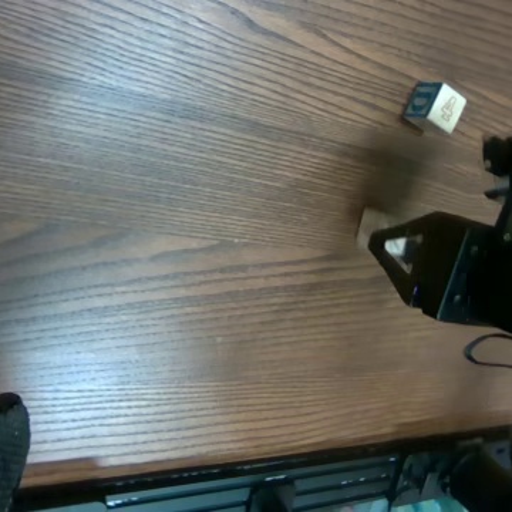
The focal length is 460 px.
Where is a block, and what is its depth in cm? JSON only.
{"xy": [437, 104], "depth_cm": 35.6}
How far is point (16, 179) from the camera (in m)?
0.279
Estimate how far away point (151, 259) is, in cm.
33.0
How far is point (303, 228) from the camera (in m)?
0.375
